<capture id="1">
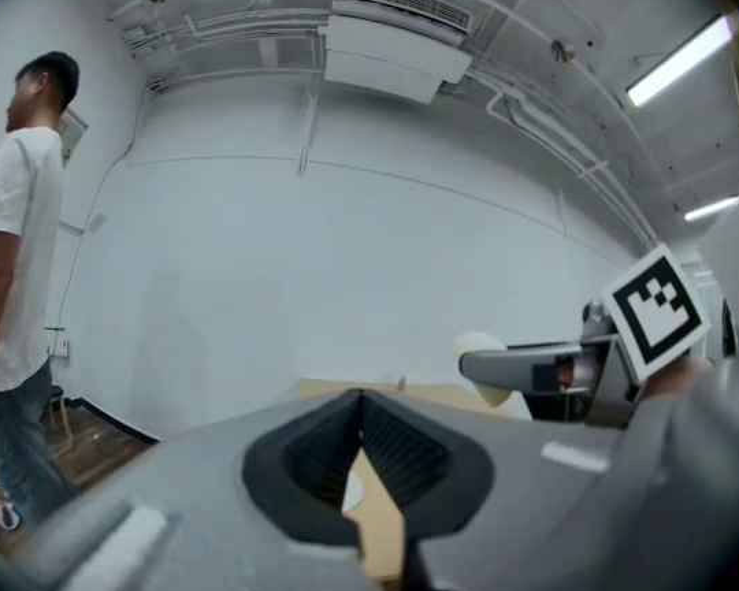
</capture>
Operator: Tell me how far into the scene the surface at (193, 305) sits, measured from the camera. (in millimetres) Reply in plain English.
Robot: The camera is separated from the surface at (193, 305) by 906 mm.
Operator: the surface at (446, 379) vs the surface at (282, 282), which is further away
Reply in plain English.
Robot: Of the surface at (446, 379) and the surface at (282, 282), the camera is farther from the surface at (446, 379).
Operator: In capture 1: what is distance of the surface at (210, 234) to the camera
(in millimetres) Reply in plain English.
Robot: The surface at (210, 234) sits 951 mm from the camera.
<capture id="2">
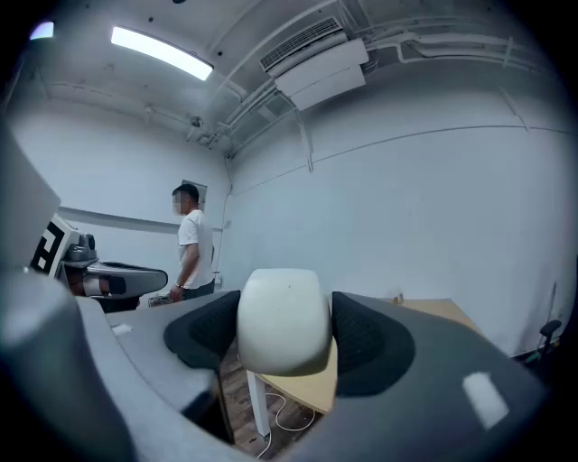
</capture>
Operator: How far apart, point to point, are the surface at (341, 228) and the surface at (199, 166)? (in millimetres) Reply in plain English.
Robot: In the real scene, the surface at (341, 228) and the surface at (199, 166) are separated by 2267 mm, point to point.
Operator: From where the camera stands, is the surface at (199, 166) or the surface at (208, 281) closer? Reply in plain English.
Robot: Between the surface at (199, 166) and the surface at (208, 281), the one closer to the camera is the surface at (208, 281).
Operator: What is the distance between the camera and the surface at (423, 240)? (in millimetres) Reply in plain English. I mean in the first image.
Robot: The surface at (423, 240) appears at a camera distance of 1248 mm.
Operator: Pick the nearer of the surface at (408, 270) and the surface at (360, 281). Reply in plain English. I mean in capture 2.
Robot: Of the surface at (408, 270) and the surface at (360, 281), the one in front from the camera's view is the surface at (408, 270).
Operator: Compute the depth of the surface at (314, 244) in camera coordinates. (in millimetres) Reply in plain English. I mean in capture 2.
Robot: Looking through the camera, the surface at (314, 244) is about 1257 mm away.
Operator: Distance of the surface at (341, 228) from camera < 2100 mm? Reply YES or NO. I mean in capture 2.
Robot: YES
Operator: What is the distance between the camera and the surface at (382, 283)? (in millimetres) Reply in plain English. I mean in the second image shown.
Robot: The surface at (382, 283) sits 874 mm from the camera.
